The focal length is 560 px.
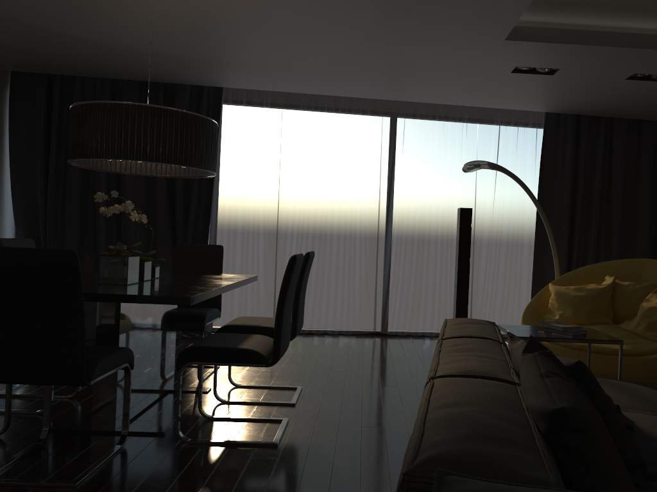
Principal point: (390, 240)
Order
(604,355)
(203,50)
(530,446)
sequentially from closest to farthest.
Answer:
(530,446) < (604,355) < (203,50)

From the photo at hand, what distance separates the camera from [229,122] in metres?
6.02

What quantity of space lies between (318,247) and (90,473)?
3912mm

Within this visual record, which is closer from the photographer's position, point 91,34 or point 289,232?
point 91,34

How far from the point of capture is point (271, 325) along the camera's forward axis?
3.57m

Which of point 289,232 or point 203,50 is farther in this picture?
point 289,232

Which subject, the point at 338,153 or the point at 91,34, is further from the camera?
the point at 338,153

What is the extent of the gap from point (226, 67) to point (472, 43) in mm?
2183

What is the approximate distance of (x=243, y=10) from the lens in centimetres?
364

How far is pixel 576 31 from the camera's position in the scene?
3.98 metres

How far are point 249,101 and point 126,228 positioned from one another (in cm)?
183

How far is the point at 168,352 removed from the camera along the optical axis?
3658 millimetres

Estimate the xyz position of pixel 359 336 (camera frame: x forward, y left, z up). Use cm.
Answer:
(615, 34, -105)

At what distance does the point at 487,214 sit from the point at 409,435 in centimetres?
373

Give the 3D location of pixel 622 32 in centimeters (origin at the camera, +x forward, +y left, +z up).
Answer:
(400, -164, 147)

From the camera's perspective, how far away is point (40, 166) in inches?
219

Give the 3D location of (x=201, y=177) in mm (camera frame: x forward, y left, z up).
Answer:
(3651, 1225, 410)

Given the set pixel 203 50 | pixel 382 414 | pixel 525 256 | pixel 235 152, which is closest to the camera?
pixel 382 414

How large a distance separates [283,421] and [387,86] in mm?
3281

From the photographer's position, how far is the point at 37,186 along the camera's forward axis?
568 cm

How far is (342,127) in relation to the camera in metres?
6.15

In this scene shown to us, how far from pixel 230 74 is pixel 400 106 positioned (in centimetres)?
195

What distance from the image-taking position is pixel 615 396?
2.38 m
